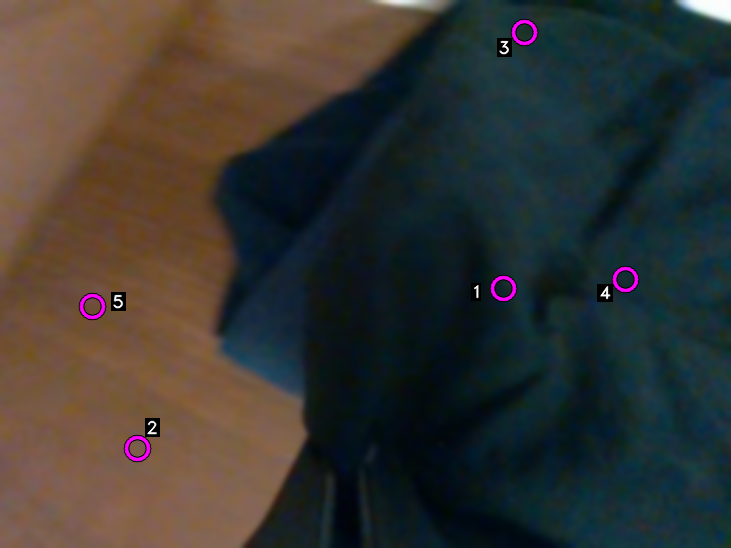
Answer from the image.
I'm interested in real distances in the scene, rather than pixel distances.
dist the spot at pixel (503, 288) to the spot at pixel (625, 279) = 6.3 centimetres
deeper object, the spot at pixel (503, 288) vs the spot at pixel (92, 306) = the spot at pixel (92, 306)
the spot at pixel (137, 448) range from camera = 25.7 centimetres
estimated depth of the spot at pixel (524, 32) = 28.0 centimetres
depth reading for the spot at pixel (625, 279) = 23.3 centimetres
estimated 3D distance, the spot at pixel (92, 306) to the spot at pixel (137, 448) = 9.3 centimetres
